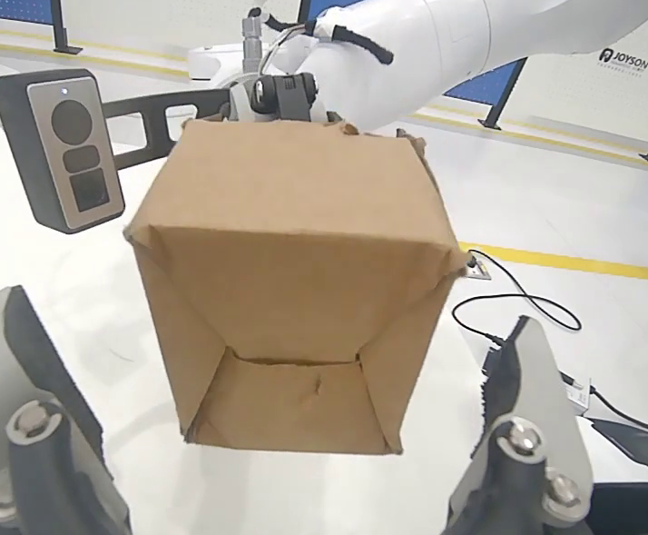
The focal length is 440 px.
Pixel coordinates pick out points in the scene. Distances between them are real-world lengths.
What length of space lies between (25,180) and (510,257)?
1.926 m

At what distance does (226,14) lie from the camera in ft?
8.647

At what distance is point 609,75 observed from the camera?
10.310 ft

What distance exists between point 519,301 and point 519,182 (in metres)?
1.158

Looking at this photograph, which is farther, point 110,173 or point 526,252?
point 526,252

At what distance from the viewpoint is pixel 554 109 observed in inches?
128.90

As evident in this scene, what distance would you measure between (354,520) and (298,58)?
0.276m

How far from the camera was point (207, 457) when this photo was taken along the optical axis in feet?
0.823

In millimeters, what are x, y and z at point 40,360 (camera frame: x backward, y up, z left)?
(-84, -19, 59)

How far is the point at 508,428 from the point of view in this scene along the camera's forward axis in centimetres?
8.3

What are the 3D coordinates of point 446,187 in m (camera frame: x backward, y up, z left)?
(-2.311, 0.407, -0.622)

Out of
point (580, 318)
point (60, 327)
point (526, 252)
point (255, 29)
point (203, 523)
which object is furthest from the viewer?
point (526, 252)

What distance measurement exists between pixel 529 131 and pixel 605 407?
2.562 metres

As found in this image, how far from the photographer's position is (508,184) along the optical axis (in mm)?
2487

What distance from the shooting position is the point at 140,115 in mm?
232

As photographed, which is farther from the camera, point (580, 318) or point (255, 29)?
point (580, 318)

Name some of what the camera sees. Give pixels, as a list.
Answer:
- carton [285, 282]

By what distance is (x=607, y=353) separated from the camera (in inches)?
59.18
